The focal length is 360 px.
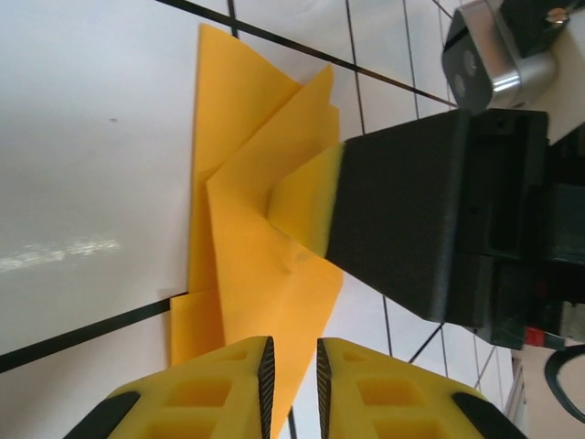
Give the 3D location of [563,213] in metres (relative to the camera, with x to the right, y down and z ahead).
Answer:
(0.065, -0.002, 0.085)

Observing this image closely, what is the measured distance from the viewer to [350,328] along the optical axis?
197 mm

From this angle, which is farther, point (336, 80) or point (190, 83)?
point (336, 80)

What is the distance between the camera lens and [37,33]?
91 mm

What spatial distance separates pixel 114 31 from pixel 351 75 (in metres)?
0.144

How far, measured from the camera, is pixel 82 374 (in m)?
0.094

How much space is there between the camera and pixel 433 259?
0.095 m

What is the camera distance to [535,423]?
61.7 centimetres

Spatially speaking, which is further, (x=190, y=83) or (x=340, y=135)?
(x=340, y=135)

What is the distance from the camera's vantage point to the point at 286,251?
0.156 m

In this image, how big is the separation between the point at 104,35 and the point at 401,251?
0.344ft

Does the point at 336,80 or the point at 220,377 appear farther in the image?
the point at 336,80

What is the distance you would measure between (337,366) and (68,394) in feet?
0.230

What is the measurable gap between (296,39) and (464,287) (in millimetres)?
139

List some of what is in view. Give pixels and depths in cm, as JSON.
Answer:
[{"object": "paper", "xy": [265, 274], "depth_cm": 14.6}]

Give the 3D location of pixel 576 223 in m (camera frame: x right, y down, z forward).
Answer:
(0.067, 0.000, 0.084)

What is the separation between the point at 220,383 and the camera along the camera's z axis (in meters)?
0.071

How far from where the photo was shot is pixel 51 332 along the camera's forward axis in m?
0.089
